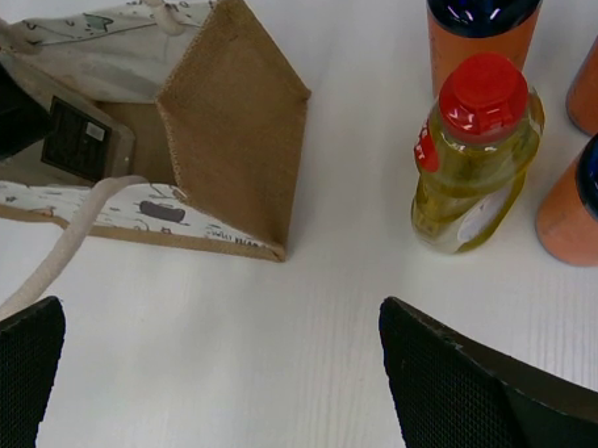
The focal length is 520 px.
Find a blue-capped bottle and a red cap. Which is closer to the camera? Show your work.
Blue-capped bottle: pixel (490, 22), depth ≈ 24.6 cm
Red cap: pixel (485, 92), depth ≈ 17.4 cm
Compare the depths: 17.4 < 24.6
Answer: red cap
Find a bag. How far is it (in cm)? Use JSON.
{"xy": [178, 95], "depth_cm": 28.6}
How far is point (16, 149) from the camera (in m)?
0.307
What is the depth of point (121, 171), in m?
0.464
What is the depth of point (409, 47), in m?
0.391
